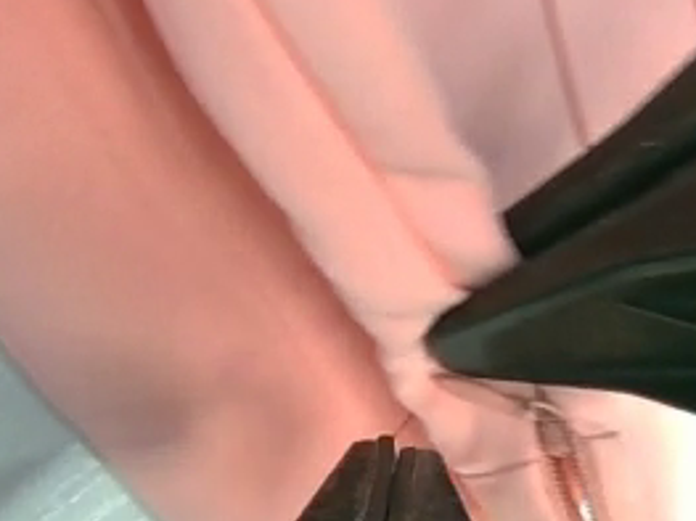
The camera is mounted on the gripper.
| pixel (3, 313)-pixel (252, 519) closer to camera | Pixel (3, 313) |
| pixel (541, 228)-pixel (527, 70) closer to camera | Pixel (541, 228) |
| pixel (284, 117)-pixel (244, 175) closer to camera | Pixel (284, 117) |
